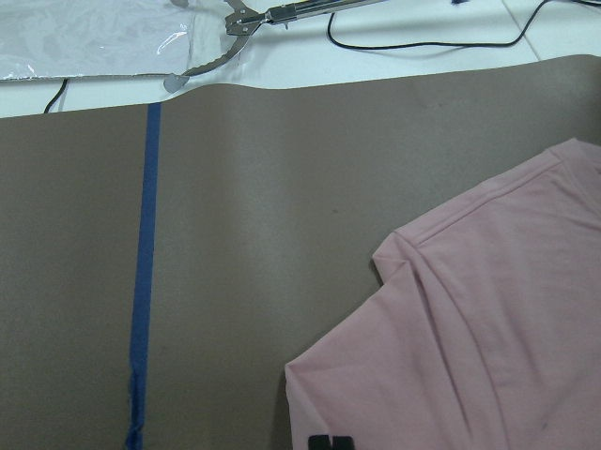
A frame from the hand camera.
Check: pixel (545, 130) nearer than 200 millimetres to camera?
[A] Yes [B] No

B

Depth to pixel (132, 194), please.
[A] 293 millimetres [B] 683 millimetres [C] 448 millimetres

A

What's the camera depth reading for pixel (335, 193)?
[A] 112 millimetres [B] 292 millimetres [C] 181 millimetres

B

